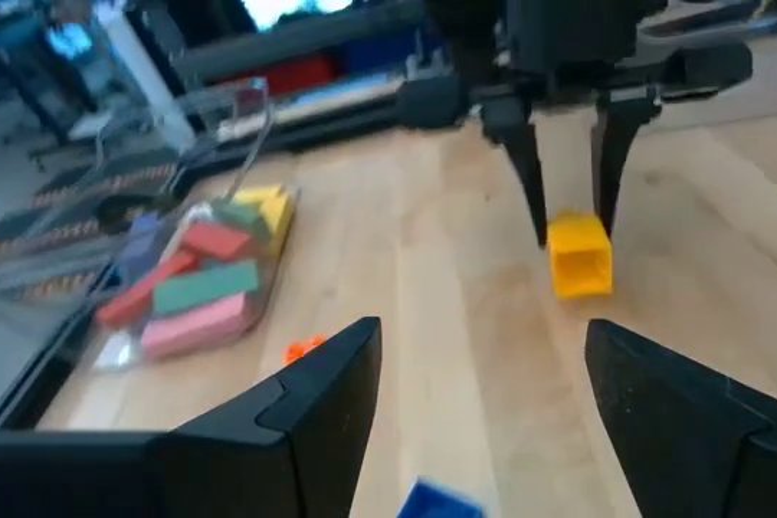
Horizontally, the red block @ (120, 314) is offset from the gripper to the left.
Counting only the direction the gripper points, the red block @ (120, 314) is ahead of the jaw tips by 20.3 centimetres.
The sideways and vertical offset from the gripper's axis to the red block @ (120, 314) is 24.6 centimetres to the left and 9.3 centimetres down.
